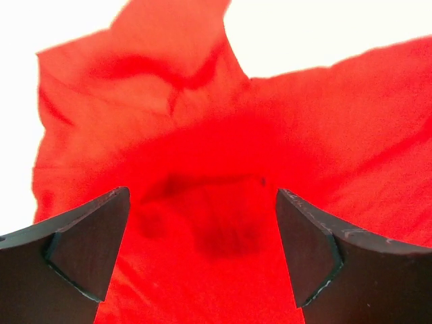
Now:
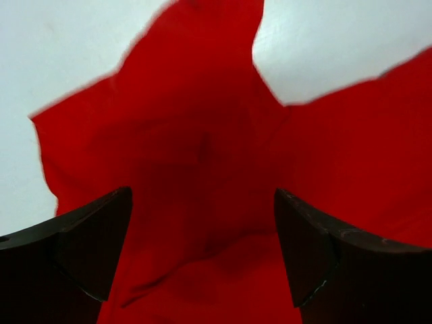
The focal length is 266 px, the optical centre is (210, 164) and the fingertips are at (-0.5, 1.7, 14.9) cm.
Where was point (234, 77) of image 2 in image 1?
[206, 41]
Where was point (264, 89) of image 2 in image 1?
[232, 58]
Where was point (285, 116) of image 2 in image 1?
[249, 86]
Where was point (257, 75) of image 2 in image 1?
[226, 43]
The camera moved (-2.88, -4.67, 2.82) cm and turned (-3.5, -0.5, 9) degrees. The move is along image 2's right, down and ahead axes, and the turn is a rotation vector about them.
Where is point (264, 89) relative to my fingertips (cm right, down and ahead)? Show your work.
In image 1: (232, 58)
Lens distortion: small
Without the rotation = (232, 58) rotated by (3.5, 0.5, -9) degrees = (216, 36)
Disparity in y = 36 - 89 = -53 px
Pixels from centre = 36 - 164 = -128 px
Depth = (focal length × move down - pixels from centre × move ahead) / disparity = (266 × (-4.67) - (-128) × 2.82) / (-53) = (-1242.22 - (-360.96)) / (-53) = -881.26 / (-53) = 16.6 cm
Right of the camera = (x - centre x) × depth / focal length = (264 - 210) × 16.6 / 266 = 3.4 cm
Down from the camera = (y - centre y) × depth / focal length = (89 - 164) × 16.6 / 266 = -4.7 cm
From the fingertips = (right, down, depth) - fingertips = (3.4, -4.7, 16.6) - (-0.5, 1.7, 14.9) = (3.9, -6.4, 1.7) cm
Between the fingers? no
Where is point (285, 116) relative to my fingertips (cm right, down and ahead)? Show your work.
In image 1: (249, 86)
Lens distortion: small
Without the rotation = (249, 86) rotated by (3.5, 0.5, -9) degrees = (238, 62)
Disparity in y = 62 - 116 = -54 px
Pixels from centre = 62 - 164 = -102 px
Depth = (focal length × move down - pixels from centre × move ahead) / disparity = (266 × (-4.67) - (-102) × 2.82) / (-54) = (-1242.22 - (-287.64)) / (-54) = -954.58 / (-54) = 17.7 cm
Right of the camera = (x - centre x) × depth / focal length = (285 - 210) × 17.7 / 266 = 5.0 cm
Down from the camera = (y - centre y) × depth / focal length = (116 - 164) × 17.7 / 266 = -3.2 cm
From the fingertips = (right, down, depth) - fingertips = (5.0, -3.2, 17.7) - (-0.5, 1.7, 14.9) = (5.5, -4.9, 2.8) cm
Between the fingers? no
